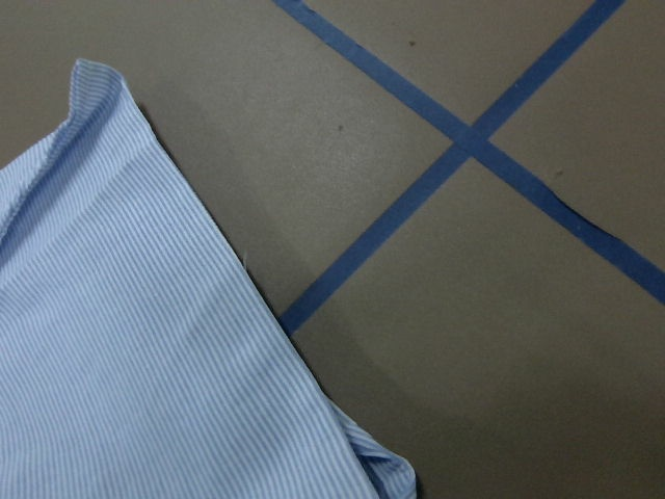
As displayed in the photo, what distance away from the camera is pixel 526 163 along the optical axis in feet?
0.67

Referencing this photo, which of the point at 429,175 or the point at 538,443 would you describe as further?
the point at 429,175

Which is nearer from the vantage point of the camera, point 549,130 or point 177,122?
point 549,130

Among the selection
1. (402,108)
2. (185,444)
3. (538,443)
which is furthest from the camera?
(402,108)

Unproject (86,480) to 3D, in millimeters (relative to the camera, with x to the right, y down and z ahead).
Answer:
(-107, 101, 207)

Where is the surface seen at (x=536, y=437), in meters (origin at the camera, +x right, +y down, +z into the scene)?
(0.074, 0.069, 0.176)

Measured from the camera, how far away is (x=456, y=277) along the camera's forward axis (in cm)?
19.9

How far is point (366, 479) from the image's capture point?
183 mm

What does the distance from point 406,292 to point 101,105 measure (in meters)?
0.19

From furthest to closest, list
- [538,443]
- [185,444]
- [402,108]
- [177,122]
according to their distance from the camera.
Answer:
[177,122] > [402,108] > [185,444] > [538,443]

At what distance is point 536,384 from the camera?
0.594 ft

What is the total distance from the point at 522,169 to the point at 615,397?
0.312ft

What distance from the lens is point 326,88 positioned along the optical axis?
0.789 ft

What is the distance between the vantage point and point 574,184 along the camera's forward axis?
0.20 meters

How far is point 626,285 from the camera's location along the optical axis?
182 mm

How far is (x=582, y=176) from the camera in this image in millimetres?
197

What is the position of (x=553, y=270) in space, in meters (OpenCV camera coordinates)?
(0.087, 0.009, 0.190)

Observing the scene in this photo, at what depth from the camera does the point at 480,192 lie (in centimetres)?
20.6

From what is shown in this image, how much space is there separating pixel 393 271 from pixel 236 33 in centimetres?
16.2

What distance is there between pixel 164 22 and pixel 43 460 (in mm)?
240

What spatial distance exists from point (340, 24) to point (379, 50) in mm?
28

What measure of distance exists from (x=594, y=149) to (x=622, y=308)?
66 mm
